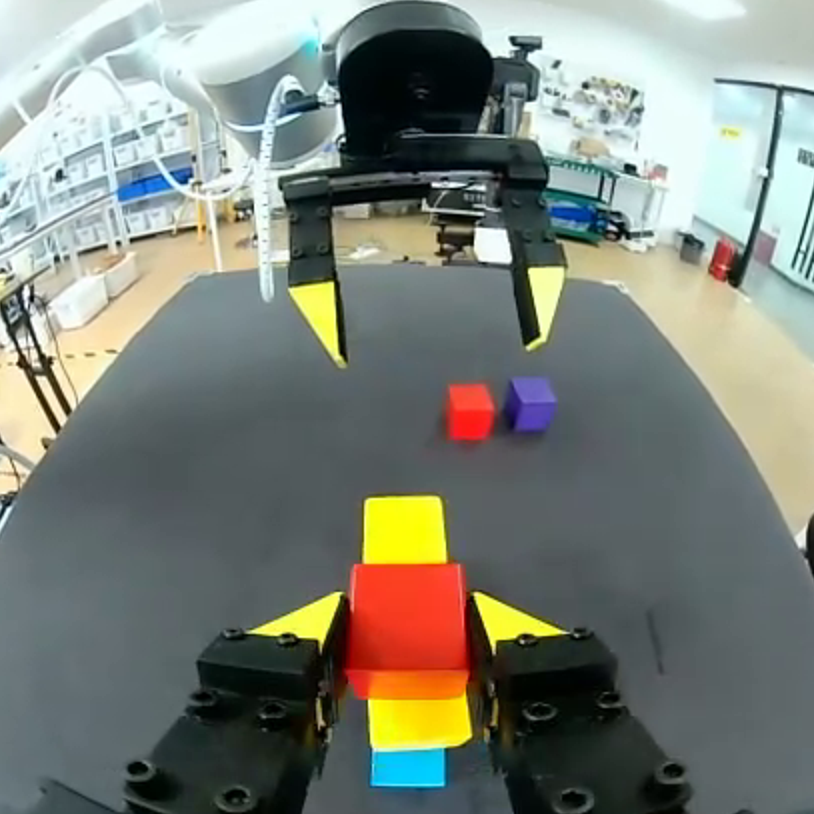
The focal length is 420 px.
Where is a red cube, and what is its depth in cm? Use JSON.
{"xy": [471, 405], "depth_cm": 30.6}
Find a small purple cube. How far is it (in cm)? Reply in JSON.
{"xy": [533, 401], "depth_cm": 31.5}
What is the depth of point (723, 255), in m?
3.01
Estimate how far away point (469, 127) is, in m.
0.17
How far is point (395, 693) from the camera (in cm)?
10.0
